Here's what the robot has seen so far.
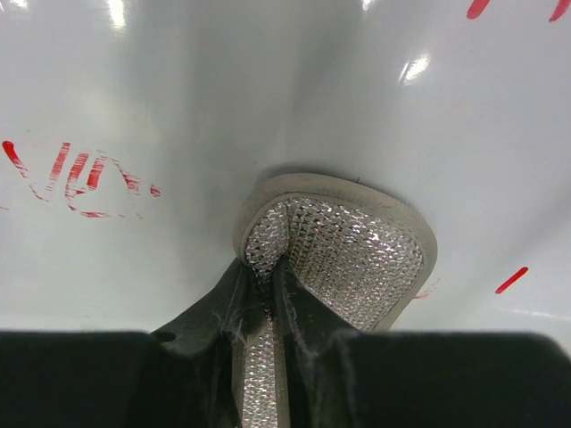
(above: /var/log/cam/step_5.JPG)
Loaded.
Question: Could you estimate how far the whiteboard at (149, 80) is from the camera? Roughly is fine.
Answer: about 11 cm

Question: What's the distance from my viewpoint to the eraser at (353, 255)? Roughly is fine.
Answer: about 14 cm

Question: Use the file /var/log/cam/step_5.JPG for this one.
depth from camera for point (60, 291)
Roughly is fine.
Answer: about 20 cm

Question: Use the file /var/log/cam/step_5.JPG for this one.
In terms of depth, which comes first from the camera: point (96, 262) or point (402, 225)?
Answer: point (402, 225)

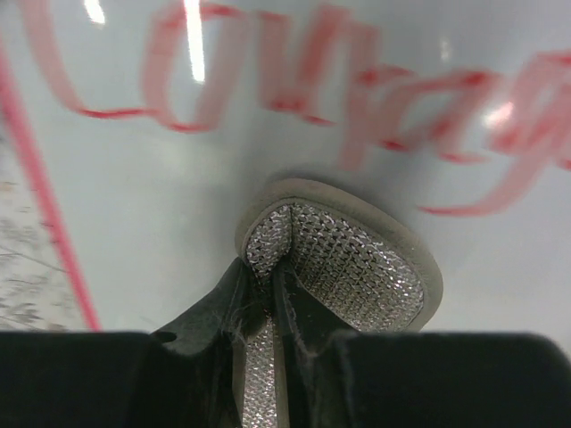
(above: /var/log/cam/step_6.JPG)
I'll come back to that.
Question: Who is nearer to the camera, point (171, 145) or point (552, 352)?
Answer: point (552, 352)

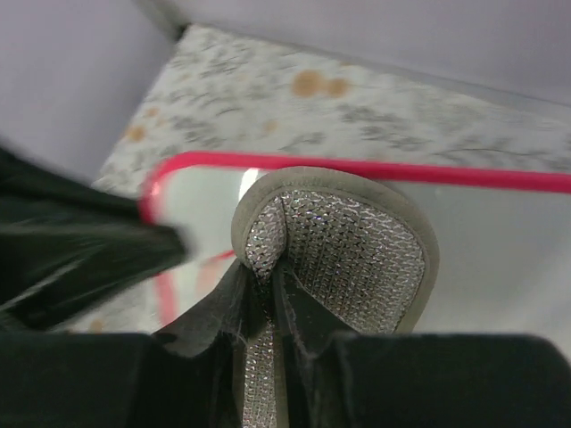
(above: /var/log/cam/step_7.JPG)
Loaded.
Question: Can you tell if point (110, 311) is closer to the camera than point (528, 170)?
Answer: no

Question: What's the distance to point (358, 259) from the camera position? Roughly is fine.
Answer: about 13 cm

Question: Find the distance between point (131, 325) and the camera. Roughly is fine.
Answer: about 46 cm

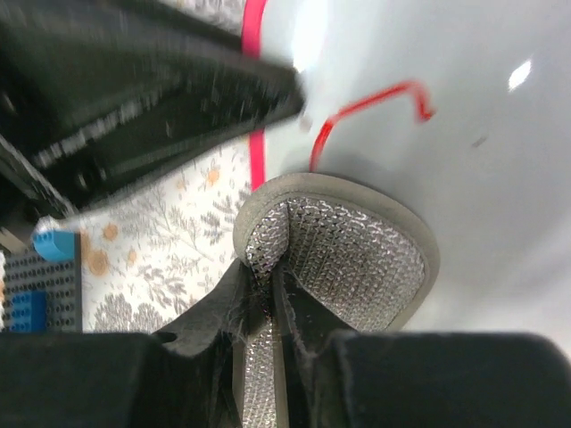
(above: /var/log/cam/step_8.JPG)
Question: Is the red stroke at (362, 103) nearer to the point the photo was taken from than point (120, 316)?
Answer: yes

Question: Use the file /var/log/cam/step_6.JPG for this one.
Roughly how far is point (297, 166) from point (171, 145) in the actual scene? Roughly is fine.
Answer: about 5 cm

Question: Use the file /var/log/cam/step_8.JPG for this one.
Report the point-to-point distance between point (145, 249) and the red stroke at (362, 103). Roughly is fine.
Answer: about 36 cm

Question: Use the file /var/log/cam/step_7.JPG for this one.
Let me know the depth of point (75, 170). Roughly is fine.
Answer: about 58 cm

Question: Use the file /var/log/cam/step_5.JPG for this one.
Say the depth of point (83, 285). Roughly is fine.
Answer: about 20 cm

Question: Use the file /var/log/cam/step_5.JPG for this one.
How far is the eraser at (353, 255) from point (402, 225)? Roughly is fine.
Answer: about 2 cm

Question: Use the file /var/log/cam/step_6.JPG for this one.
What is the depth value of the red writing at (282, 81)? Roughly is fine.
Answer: about 13 cm

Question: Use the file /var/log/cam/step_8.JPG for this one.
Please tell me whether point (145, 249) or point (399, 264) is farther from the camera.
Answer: point (145, 249)

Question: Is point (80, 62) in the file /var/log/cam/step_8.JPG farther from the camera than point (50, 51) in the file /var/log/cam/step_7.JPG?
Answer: no

